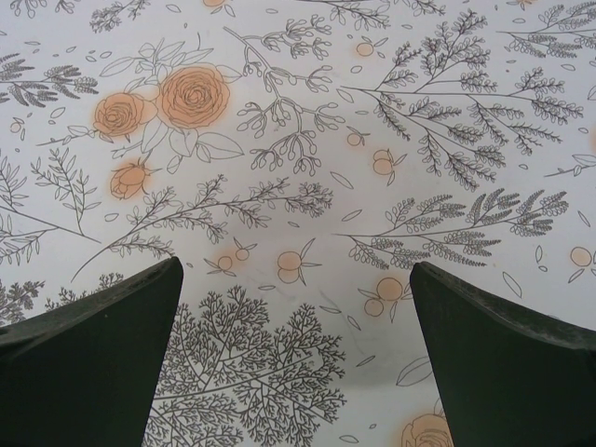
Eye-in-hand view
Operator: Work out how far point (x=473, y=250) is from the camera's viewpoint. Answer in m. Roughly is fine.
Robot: 0.17 m
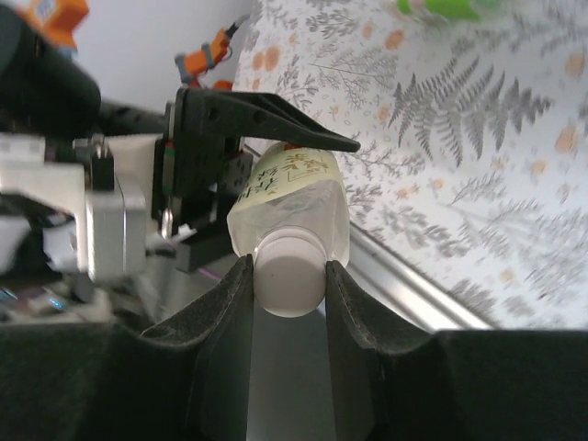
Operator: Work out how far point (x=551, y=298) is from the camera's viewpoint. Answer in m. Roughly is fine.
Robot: 0.29 m
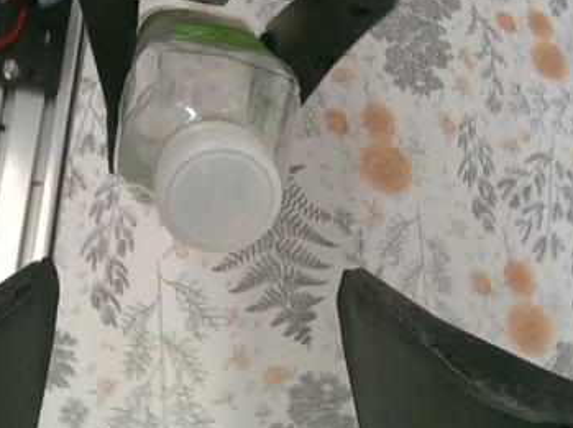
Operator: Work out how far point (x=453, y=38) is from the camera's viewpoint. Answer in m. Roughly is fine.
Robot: 0.61 m
